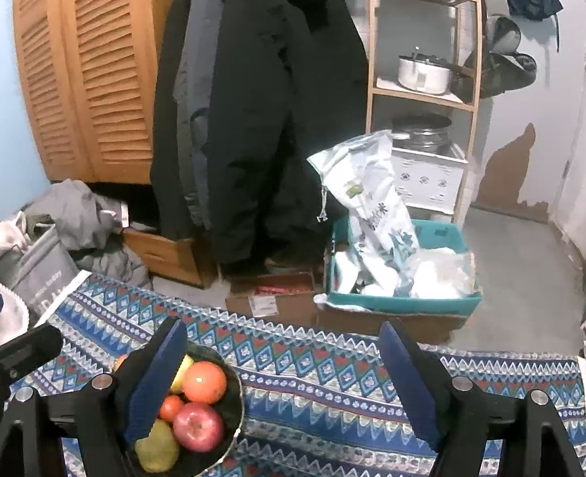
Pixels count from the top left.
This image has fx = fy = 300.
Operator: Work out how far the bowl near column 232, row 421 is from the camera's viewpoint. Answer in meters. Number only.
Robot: 0.338
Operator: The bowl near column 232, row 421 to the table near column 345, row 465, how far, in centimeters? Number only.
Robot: 16.7
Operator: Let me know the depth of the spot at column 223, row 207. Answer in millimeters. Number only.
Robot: 639
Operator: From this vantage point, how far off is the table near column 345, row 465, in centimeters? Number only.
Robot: 31.4
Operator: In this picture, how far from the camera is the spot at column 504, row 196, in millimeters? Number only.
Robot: 1441
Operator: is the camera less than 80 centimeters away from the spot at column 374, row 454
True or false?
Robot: True
